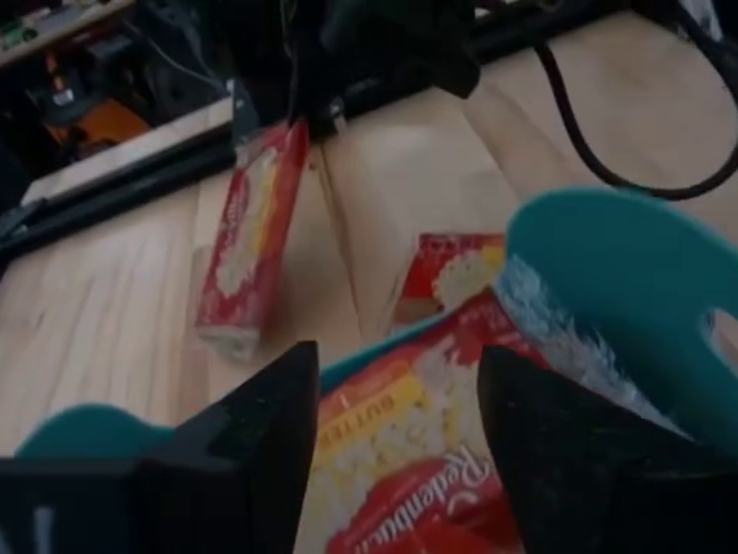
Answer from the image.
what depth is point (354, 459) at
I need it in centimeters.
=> 19
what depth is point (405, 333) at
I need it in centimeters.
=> 22
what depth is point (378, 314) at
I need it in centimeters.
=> 34
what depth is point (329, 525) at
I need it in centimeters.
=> 18
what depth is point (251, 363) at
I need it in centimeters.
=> 34
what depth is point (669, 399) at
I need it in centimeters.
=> 19
